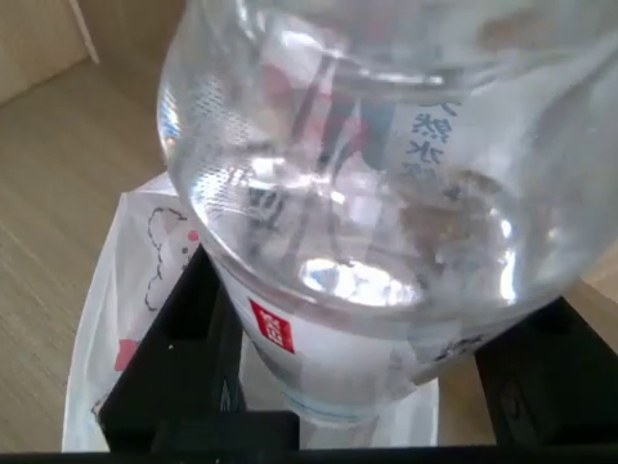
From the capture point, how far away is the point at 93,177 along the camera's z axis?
0.40 metres

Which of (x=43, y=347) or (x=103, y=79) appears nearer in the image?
(x=43, y=347)

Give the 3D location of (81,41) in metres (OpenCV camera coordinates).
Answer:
(-0.262, -0.220, 0.482)

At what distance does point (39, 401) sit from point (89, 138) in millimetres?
248

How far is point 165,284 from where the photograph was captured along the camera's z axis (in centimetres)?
35.2

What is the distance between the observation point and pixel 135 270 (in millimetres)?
339

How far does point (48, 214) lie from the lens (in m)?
0.38

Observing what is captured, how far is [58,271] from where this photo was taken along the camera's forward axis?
0.36 m

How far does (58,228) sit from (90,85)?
0.18 metres

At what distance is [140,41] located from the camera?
497 millimetres

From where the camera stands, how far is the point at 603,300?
0.38 metres

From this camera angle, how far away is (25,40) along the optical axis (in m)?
0.45

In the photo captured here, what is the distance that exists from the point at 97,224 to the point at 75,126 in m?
0.12

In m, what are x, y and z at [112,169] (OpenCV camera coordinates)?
(-0.192, -0.061, 0.410)

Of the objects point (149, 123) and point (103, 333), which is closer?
point (103, 333)

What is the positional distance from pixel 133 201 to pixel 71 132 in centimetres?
19.2
